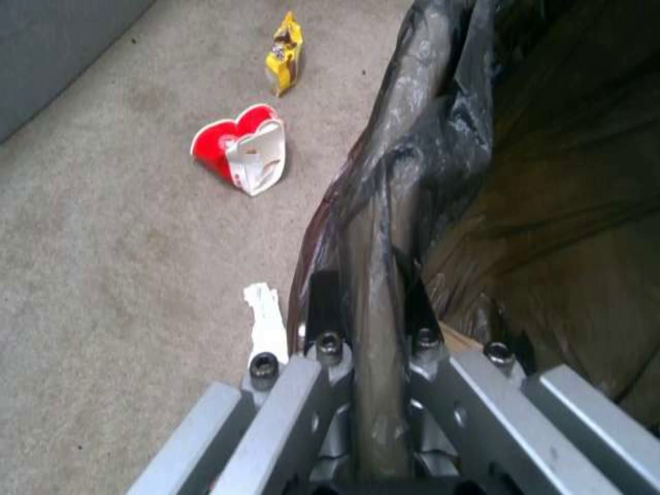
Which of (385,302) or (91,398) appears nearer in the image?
(385,302)

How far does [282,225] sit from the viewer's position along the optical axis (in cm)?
48.9

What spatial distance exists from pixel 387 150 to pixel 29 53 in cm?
63.8

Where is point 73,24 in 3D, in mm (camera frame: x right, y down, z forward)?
(-428, -282, 555)

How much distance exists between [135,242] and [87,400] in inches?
6.08

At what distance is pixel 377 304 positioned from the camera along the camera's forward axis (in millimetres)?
103

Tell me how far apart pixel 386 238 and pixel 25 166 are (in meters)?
0.581

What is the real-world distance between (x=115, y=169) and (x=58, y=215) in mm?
87

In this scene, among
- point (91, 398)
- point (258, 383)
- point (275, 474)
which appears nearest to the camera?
point (275, 474)

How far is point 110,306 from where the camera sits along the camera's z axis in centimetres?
39.1

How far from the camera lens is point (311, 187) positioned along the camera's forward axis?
1.745 feet

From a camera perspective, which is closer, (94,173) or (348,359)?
(348,359)

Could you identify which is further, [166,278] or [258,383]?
[166,278]

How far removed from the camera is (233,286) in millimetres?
431

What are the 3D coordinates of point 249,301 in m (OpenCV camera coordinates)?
(-0.100, 0.050, 0.425)

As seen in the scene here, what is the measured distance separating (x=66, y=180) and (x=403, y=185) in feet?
1.754

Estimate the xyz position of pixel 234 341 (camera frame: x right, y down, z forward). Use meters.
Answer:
(-0.114, 0.083, 0.402)

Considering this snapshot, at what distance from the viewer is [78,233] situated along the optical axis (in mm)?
428

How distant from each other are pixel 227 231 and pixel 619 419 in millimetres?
445

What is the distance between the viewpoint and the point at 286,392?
0.275 ft

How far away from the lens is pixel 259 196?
505mm

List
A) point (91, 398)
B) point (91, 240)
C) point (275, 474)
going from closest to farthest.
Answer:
point (275, 474), point (91, 398), point (91, 240)

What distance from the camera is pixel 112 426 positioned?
33.7 centimetres
